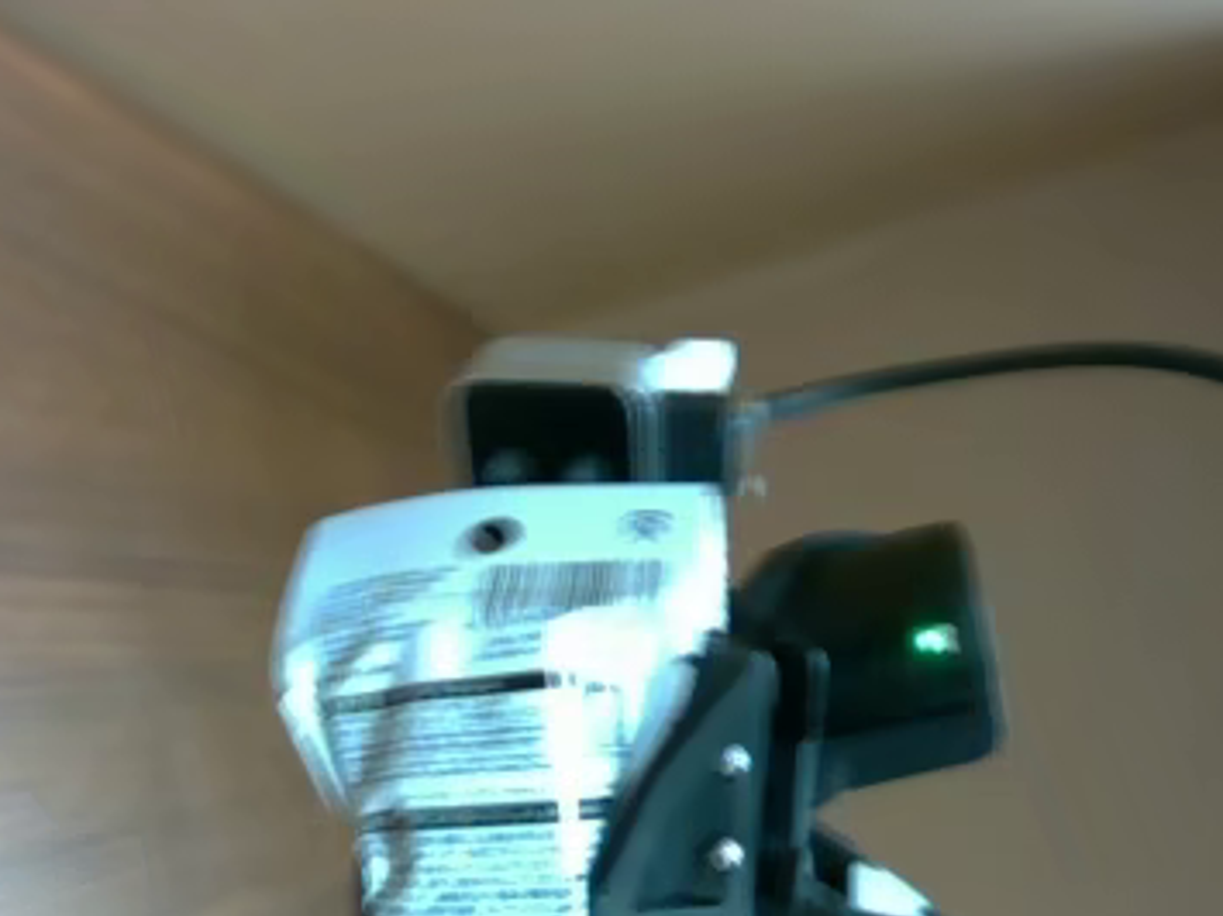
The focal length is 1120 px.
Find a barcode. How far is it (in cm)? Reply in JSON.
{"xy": [532, 590], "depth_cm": 18.9}
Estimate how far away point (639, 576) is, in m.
0.189
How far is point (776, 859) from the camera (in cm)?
25.6
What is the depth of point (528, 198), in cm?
74.3
